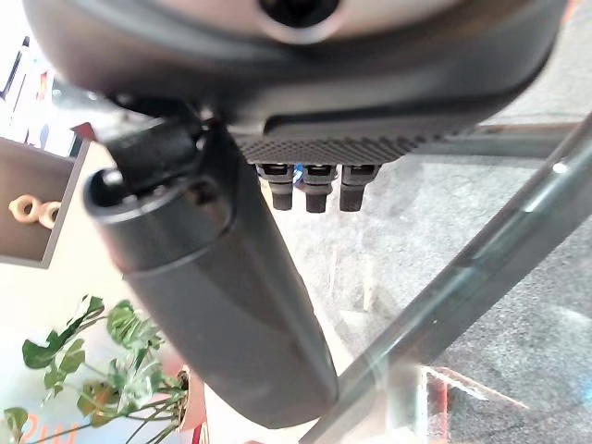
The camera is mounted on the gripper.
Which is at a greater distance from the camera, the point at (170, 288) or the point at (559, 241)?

the point at (559, 241)

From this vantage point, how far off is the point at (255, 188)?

around 66 mm

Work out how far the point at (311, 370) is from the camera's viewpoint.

around 101 mm

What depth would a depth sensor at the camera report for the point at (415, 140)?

around 63 mm

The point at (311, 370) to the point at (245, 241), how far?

around 63 mm

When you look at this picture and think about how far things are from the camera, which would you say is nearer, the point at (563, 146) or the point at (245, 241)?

the point at (245, 241)

